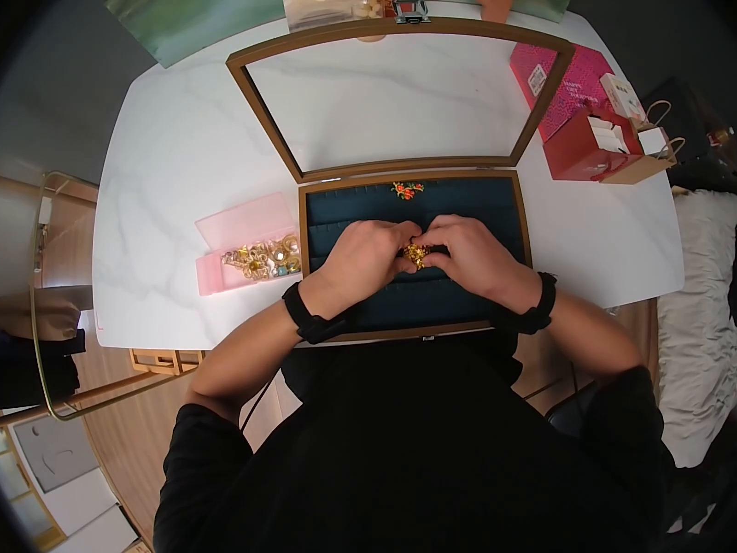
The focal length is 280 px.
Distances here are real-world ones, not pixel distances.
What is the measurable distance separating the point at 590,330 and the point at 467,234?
0.646 feet

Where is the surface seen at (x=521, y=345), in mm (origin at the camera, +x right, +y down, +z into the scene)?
(661, 297, 1067)

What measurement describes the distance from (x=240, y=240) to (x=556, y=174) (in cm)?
56.9

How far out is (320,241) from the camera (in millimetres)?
431

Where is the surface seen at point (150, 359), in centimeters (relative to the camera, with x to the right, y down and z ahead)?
(-114.8, 41.8, 110.9)

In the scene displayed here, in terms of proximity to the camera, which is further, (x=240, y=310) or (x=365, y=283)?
(x=240, y=310)

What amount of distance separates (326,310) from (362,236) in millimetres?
95

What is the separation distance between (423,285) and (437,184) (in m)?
0.160

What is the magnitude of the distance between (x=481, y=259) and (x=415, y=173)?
181mm

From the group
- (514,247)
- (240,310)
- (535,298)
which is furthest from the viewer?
(240,310)

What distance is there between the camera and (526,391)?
1056mm

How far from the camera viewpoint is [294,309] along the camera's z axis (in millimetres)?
320

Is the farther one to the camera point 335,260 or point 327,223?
point 327,223

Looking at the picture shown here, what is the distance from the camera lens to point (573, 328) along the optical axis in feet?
0.890

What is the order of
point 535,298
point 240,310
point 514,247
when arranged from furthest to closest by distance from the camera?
1. point 240,310
2. point 514,247
3. point 535,298

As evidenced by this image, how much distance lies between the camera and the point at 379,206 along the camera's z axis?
1.384ft

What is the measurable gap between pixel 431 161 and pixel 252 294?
358mm

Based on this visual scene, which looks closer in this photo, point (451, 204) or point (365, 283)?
point (365, 283)

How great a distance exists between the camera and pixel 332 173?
1.348 feet

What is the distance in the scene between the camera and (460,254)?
32.0cm

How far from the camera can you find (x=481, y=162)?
0.389 meters

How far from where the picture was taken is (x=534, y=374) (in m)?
1.030

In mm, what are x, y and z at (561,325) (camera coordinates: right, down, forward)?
(233, 58, 281)
